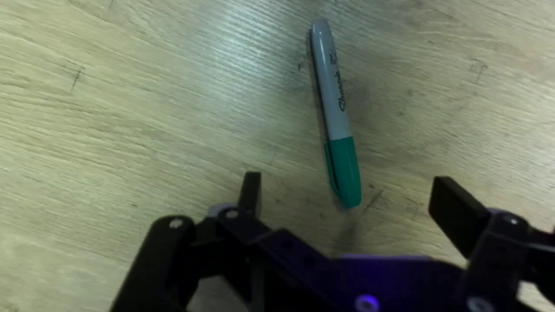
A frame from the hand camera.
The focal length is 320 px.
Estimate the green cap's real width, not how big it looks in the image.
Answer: approx. 2.2 centimetres
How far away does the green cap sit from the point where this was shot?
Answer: approx. 23.5 centimetres
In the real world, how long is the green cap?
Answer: approx. 5.3 centimetres
